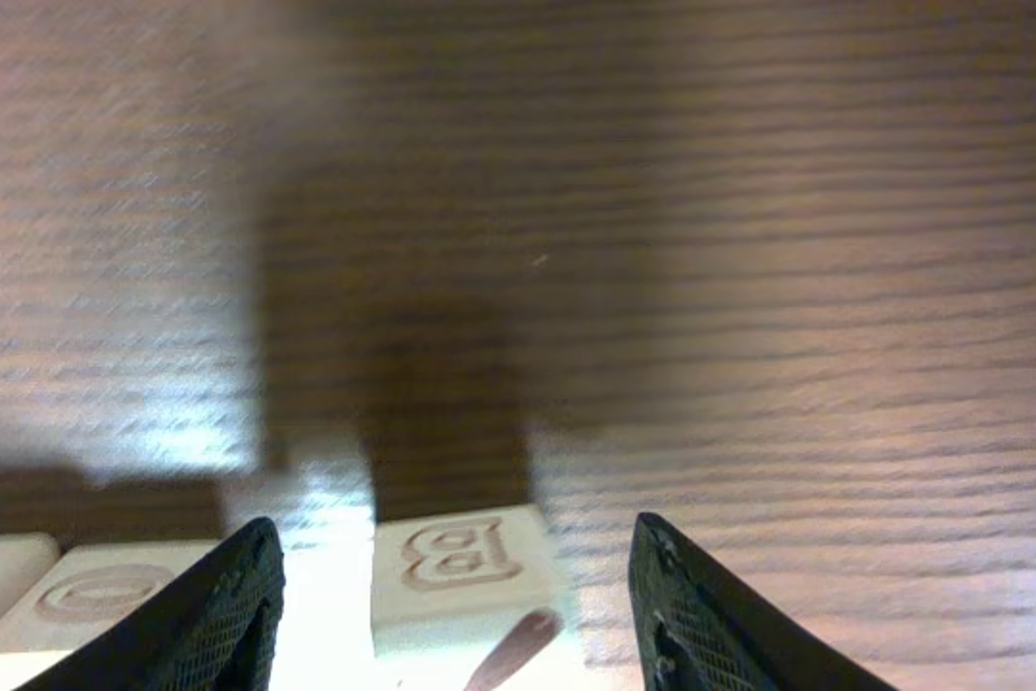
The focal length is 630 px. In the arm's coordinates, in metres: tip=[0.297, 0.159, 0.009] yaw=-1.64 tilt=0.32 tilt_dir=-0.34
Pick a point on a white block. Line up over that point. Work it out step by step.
White block: pixel (474, 617)
Going straight down, the gripper lands at: (443, 571)
Error right in the image ~ 0.003 m
Error up in the image ~ -0.003 m
Image right, in the arm's axes = (cos(yaw), sin(yaw)) = (cos(-1.64), sin(-1.64)) = (-0.069, -0.998)
Image up, in the arm's axes = (-sin(yaw), cos(yaw)) = (0.998, -0.069)
Move = error right * image right + error up * image up = 0.003 * (-0.069, -0.998) + (-0.003) * (0.998, -0.069) = (-0.003, -0.003) m
New position = tip + move = (0.297, 0.159) + (-0.003, -0.003) = (0.294, 0.156) m
Length of the move = sqrt((-0.003)**2 + (-0.003)**2) = 0.004 m
Lined up to begin with (within 0.02 m)? 0.004 < 0.02, so yes
